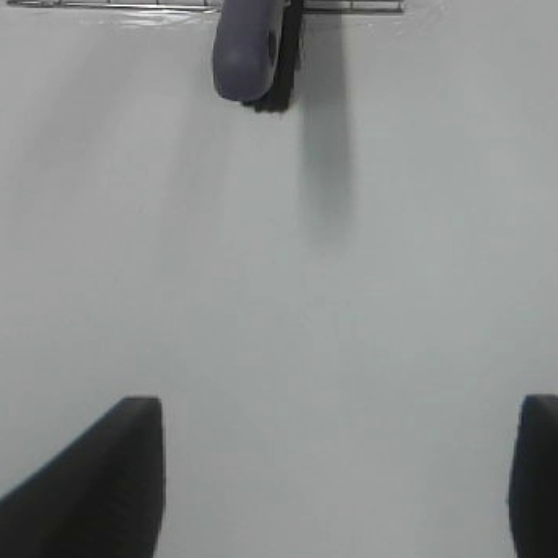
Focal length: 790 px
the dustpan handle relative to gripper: Left: 3.6 cm / up: 2.8 cm / forward: 25.5 cm.
